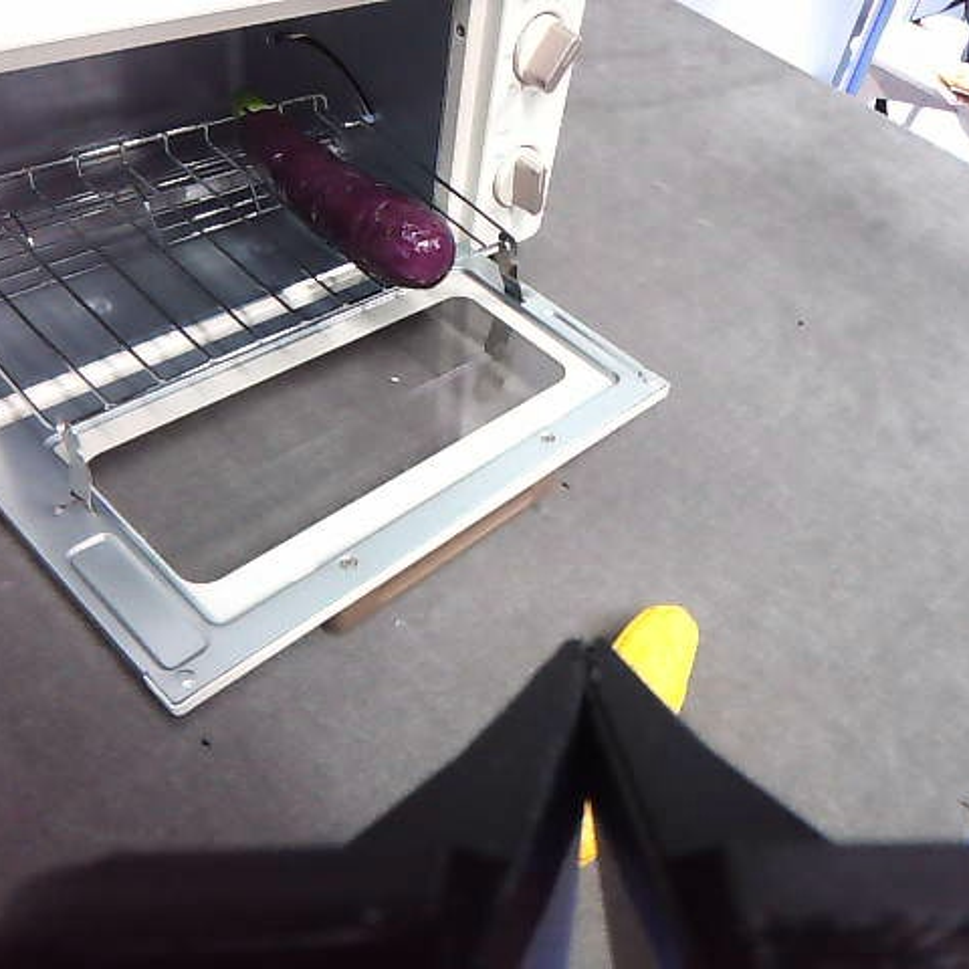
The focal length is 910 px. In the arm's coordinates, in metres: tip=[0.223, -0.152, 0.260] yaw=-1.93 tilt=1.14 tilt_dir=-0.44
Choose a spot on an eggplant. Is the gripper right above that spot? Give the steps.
Eggplant: pixel (388, 231)
Spot straight below the gripper: below the image
Error right in the image ≈ -0.072 m
Error up in the image ≈ 0.316 m
Image right, in the arm's axes = (cos(yaw), sin(yaw)) = (cos(-1.93), sin(-1.93)) = (-0.352, -0.936)
Image up, in the arm's axes = (-sin(yaw), cos(yaw)) = (0.936, -0.352)
Move = error right · image right + error up · image up = -0.072 · (-0.352, -0.936) + 0.316 · (0.936, -0.352) = (0.321, -0.044) m
Goal = tip + move = (0.223, -0.152) + (0.321, -0.044) = (0.544, -0.196) m
Length of the move = √(0.321² + (-0.044)²) = 0.324 m
Lined up (within 0.02 m)? 0.324 ≥ 0.02, so no
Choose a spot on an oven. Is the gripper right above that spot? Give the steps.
Oven: pixel (231, 428)
Spot straight below the gripper: below the image
Error right in the image ≈ -0.145 m
Error up in the image ≈ 0.289 m
Image right, in the arm's axes = (cos(yaw), sin(yaw)) = (cos(-1.93), sin(-1.93)) = (-0.352, -0.936)
Image up, in the arm's axes = (-sin(yaw), cos(yaw)) = (0.936, -0.352)
Move = error right · image right + error up · image up = -0.145 · (-0.352, -0.936) + 0.289 · (0.936, -0.352) = (0.322, 0.034) m
Goal = tip + move = (0.223, -0.152) + (0.322, 0.034) = (0.545, -0.118) m
Length of the move = √(0.322² + 0.034²) = 0.324 m
Lined up (within 0.02 m)? 0.324 ≥ 0.02, so no
